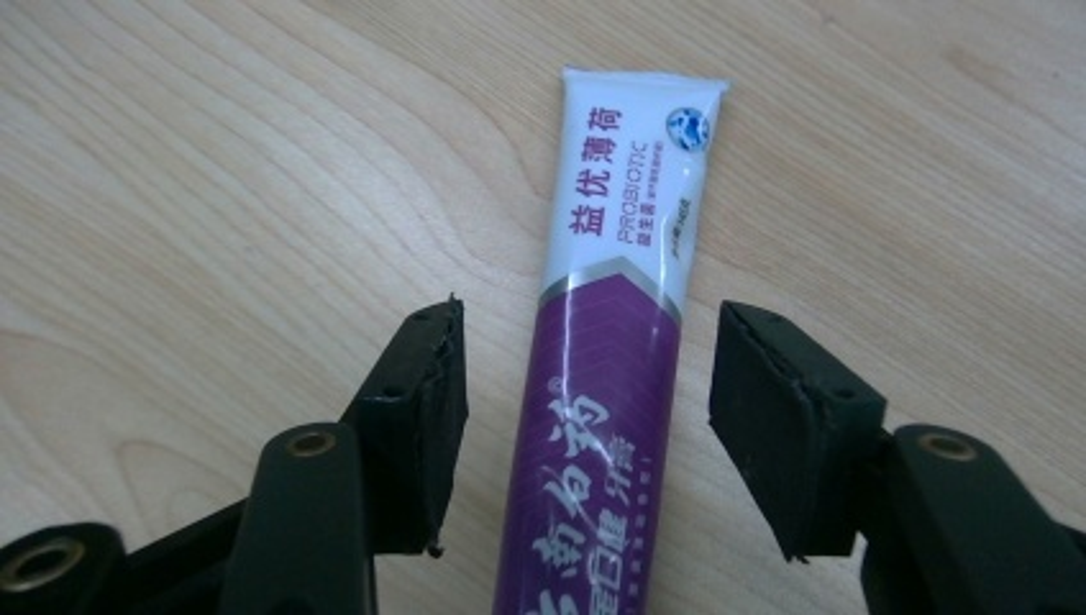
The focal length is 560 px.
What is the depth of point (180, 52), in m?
0.17
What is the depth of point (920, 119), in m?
0.16
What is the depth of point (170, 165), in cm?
16.3
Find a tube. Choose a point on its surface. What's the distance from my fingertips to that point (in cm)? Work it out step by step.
Where the fingertips would meet: at (586, 339), depth ≈ 11.2 cm
Tube: at (582, 508), depth ≈ 11.6 cm
Ahead = object depth - fingertip depth = 11.6 - 11.2 = 0.4 cm
Right of the fingertips ≈ 0.0 cm
Down from the fingertips ≈ 3.5 cm
Straight-line distance = sqrt(ahead^2 + right^2 + down^2) = sqrt(0.4^2 + 0.0^2 + 3.5^2) = 3.5 cm
